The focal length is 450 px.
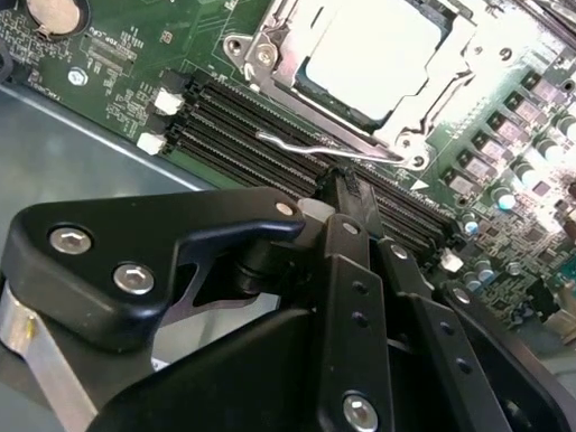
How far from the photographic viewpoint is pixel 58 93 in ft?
0.661

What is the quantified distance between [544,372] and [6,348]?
0.113m

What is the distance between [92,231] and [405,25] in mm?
139

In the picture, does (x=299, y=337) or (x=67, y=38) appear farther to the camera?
(x=67, y=38)

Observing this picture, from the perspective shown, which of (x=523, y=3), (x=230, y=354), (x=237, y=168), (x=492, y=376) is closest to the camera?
(x=230, y=354)

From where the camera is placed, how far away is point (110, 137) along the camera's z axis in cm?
20.7

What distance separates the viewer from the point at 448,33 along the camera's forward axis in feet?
0.553

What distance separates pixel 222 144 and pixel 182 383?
15.1cm

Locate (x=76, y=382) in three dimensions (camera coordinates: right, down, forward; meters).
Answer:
(-0.032, 0.025, 0.068)

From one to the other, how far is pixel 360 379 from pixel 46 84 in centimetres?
19.4

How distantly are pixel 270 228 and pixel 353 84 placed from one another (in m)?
0.096

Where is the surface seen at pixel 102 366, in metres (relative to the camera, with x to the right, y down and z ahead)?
(-0.029, 0.024, 0.071)

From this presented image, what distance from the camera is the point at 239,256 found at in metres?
0.110

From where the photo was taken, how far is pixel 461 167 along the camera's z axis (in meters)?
0.202

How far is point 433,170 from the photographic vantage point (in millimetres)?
205

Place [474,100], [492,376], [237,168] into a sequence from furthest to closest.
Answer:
[237,168] > [474,100] > [492,376]

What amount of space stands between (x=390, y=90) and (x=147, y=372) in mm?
147

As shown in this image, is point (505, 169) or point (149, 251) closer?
point (149, 251)

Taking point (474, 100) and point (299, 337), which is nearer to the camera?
point (299, 337)

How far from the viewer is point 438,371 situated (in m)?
0.080

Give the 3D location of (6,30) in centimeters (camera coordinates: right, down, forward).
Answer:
(-11.6, -7.6, 19.0)

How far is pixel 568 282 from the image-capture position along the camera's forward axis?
0.227m

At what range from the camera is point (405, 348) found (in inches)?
3.65
